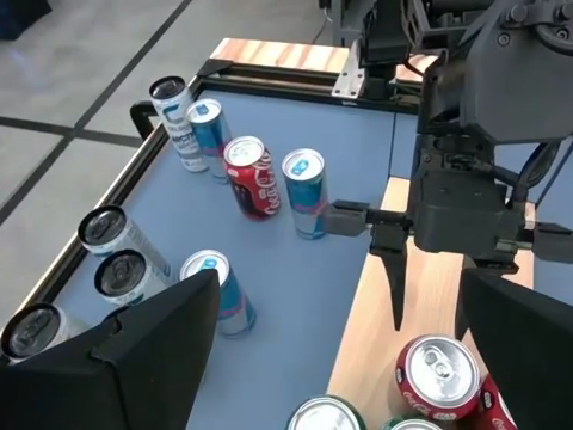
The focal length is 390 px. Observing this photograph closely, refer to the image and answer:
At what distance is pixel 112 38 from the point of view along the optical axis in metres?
2.60

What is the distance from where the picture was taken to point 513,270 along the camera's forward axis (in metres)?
0.27

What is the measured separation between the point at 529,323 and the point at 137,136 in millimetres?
2084

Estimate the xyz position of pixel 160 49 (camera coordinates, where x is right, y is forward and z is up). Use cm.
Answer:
(-78.3, 243.4, 103.1)

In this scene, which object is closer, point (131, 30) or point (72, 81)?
point (72, 81)

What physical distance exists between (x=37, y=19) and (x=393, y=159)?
10.984 feet

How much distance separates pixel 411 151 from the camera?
0.64 m

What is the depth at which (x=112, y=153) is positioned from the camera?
190.8cm

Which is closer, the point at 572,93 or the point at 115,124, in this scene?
the point at 572,93

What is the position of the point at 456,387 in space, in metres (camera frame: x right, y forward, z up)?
(0.124, 0.275, -0.126)

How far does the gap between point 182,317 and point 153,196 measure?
621 mm

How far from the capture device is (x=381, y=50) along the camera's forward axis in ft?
1.97

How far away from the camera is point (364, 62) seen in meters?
0.63

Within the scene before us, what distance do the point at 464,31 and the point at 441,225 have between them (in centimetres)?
11.6

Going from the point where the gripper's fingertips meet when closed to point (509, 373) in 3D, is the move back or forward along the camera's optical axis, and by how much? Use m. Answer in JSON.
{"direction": "back", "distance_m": 0.026}

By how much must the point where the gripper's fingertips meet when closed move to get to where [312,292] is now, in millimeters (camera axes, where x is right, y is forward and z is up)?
(20, 412, -84)

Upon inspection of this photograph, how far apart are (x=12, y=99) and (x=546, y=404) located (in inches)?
113.88

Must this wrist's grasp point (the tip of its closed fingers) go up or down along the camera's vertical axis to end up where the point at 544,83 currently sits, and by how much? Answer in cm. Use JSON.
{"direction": "up", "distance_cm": 8.5}

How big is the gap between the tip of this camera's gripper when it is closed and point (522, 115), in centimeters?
14.5

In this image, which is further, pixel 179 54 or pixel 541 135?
pixel 179 54

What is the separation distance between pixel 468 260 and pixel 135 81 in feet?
7.68

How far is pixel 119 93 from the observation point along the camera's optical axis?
86.90 inches

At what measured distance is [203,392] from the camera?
0.47 meters

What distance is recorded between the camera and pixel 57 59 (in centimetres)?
253.7

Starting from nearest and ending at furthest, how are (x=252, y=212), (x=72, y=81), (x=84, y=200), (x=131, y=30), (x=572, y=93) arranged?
(x=572, y=93) < (x=252, y=212) < (x=84, y=200) < (x=72, y=81) < (x=131, y=30)

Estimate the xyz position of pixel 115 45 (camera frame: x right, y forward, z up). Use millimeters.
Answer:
(-1110, 2542, 1096)

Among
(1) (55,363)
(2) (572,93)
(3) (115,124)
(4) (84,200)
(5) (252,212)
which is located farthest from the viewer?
(3) (115,124)
